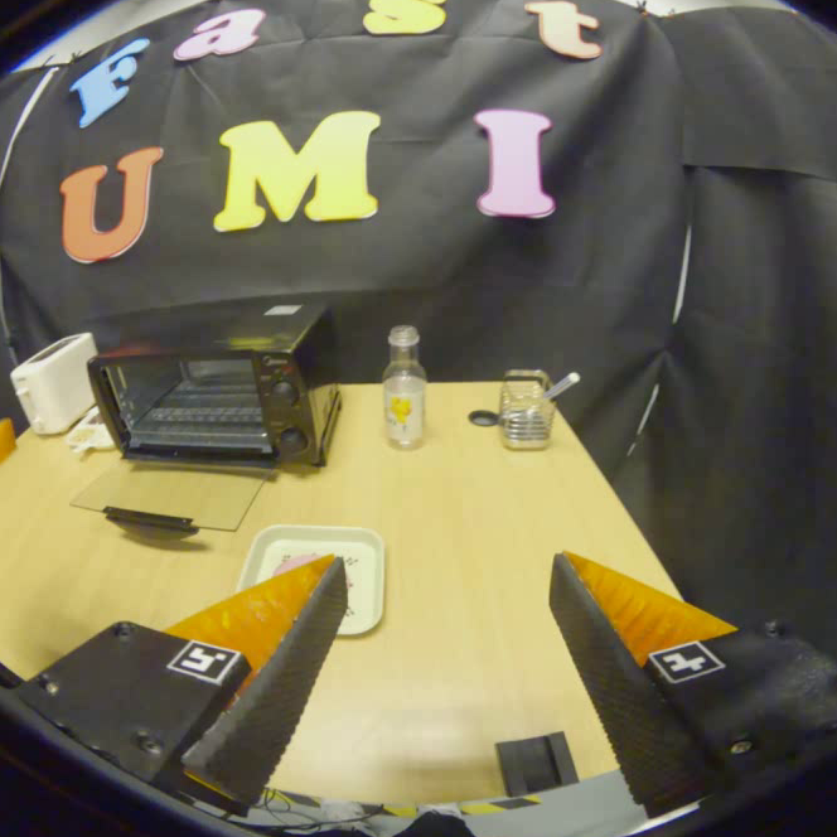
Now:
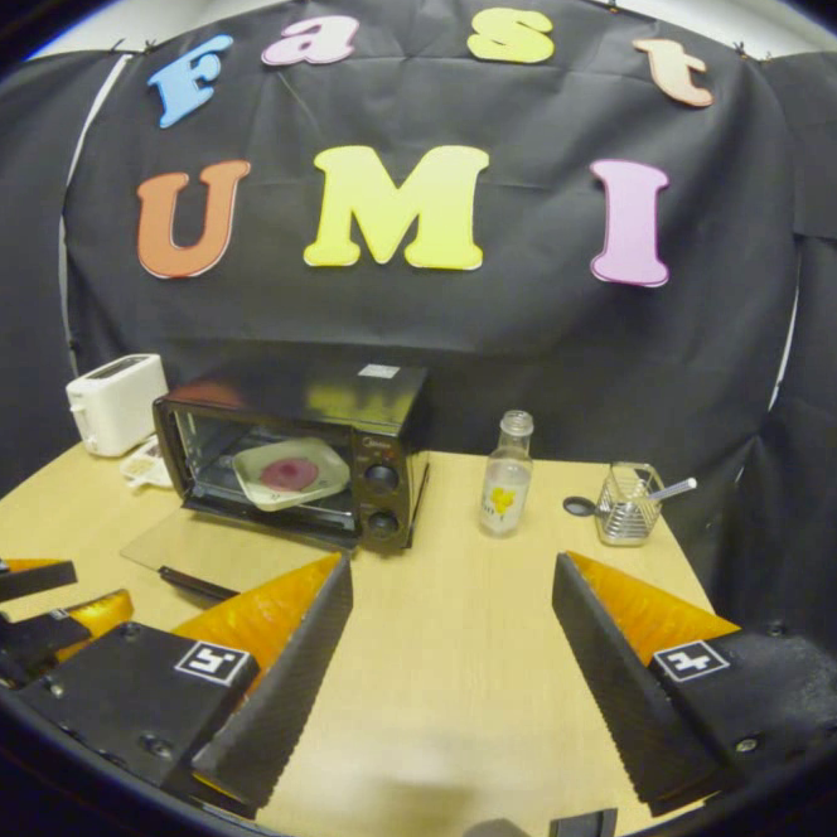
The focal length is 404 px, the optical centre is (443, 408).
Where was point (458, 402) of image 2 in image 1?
[364, 337]
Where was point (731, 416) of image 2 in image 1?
[636, 336]
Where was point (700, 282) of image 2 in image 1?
[591, 213]
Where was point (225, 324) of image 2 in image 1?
[148, 296]
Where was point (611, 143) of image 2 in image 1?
[496, 95]
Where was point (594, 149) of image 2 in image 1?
[479, 102]
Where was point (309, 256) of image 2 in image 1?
[219, 223]
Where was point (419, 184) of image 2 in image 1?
[315, 148]
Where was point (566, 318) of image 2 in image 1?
[459, 251]
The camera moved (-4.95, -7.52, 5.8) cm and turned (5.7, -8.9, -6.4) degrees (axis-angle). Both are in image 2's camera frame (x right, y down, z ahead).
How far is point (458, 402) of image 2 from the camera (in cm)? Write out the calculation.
Same point in image 1: (364, 337)
Lens distortion: too large to triangulate
Depth ≈ 83.3 cm
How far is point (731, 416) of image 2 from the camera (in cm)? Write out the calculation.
Same point in image 1: (636, 336)
Lens distortion: too large to triangulate
Depth ≈ 75.9 cm
